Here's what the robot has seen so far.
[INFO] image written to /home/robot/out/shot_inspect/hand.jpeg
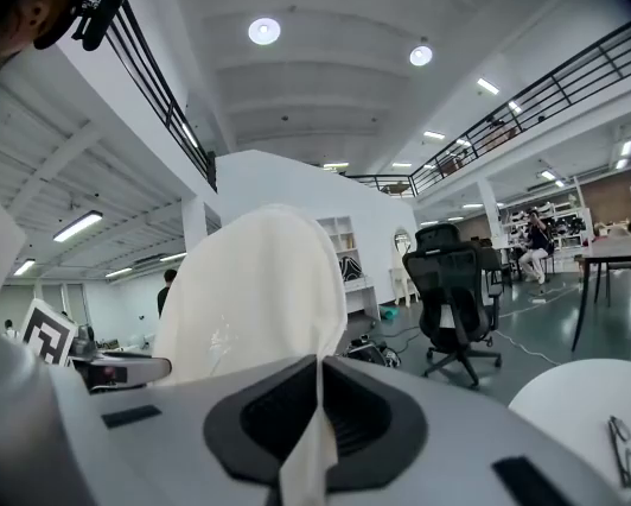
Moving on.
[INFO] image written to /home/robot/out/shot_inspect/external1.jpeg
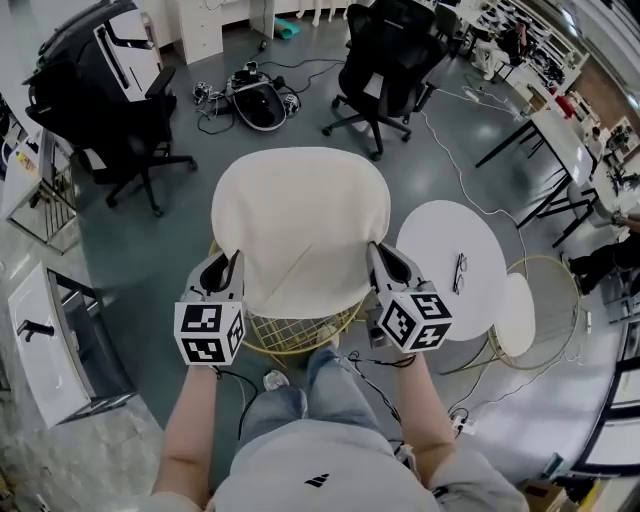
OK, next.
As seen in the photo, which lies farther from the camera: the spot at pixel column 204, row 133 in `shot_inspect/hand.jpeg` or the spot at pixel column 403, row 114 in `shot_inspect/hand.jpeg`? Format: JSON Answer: {"result": "spot at pixel column 403, row 114 in `shot_inspect/hand.jpeg`"}
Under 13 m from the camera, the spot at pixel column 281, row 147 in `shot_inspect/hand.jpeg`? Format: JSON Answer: {"result": true}
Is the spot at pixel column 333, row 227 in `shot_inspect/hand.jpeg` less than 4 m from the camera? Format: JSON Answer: {"result": true}
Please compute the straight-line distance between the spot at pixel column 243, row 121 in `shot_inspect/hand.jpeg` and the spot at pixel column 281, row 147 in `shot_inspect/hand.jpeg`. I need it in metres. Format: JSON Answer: {"result_m": 1.87}
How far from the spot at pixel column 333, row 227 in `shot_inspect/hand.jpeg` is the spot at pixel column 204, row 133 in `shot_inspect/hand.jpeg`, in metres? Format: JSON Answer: {"result_m": 4.45}
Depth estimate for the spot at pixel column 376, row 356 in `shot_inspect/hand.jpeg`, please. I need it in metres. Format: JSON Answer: {"result_m": 1.43}
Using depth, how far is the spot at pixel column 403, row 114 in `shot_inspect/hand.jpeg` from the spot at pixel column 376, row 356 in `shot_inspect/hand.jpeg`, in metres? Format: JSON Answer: {"result_m": 6.81}
